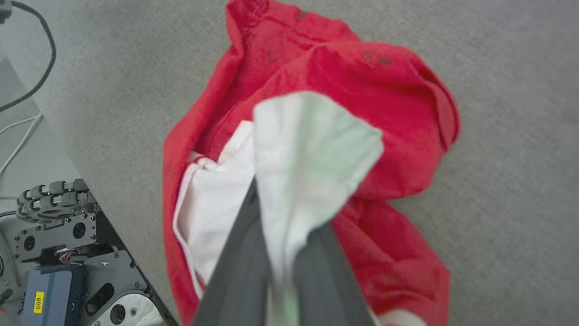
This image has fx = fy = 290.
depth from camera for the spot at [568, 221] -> approx. 14.8 cm
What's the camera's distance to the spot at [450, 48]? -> approx. 17.7 cm
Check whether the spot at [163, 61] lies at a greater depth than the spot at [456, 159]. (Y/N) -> Y
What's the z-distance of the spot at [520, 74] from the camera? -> approx. 16.7 cm
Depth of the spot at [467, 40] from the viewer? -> approx. 17.7 cm
